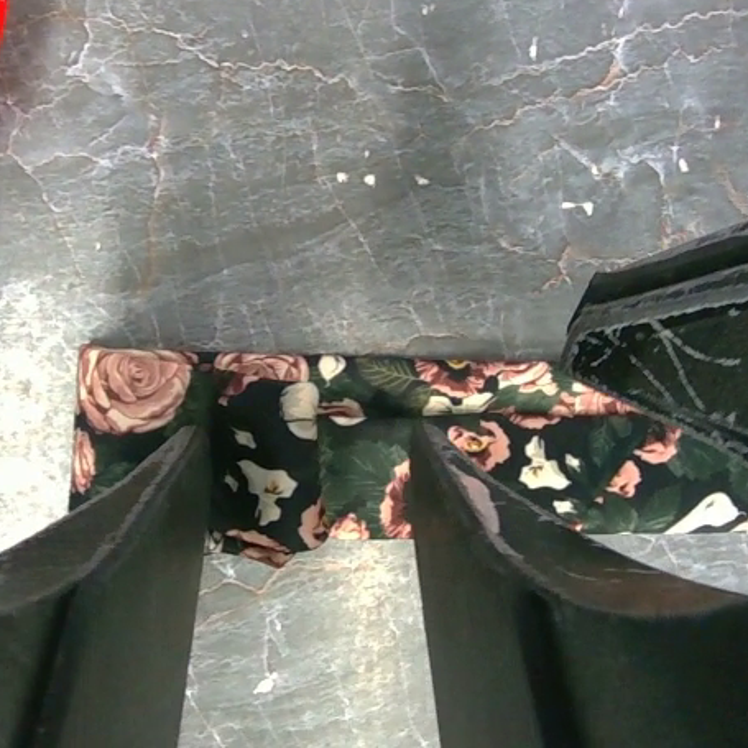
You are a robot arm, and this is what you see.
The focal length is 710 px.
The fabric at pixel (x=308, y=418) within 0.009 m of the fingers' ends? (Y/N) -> N
